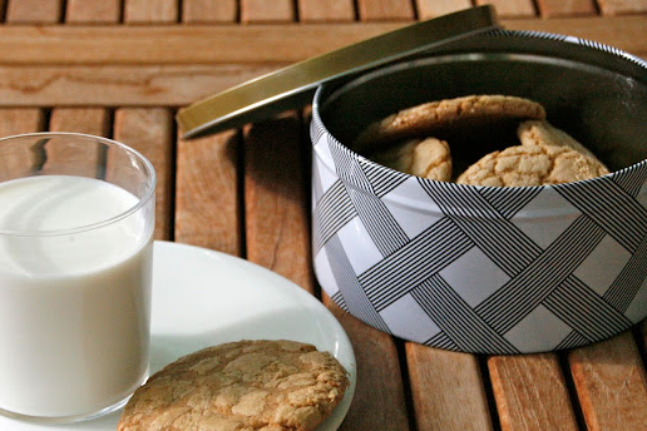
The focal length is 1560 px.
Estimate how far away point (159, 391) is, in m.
0.574
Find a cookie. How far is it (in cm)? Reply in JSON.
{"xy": [231, 404], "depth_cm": 55.3}
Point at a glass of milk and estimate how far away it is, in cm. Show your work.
Position in the image: (49, 271)
Endpoints: (39, 133), (62, 421)
Apparent size = sqrt((62 - 39)**2 + (421 - 133)**2) = 289 px
Real size ~ 10.7 cm
Depth = focal length * real size / apparent size = 1560 * 10.7 / 289 = 57.8 cm
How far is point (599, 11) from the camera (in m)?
0.877
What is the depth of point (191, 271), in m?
0.659
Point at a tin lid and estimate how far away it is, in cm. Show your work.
Position in the image: (326, 70)
Endpoints: (181, 125), (492, 10)
Apparent size = sqrt((492 - 181)**2 + (125 - 10)**2) = 332 px
Real size ~ 14.6 cm
Depth = focal length * real size / apparent size = 1560 * 14.6 / 332 = 68.6 cm
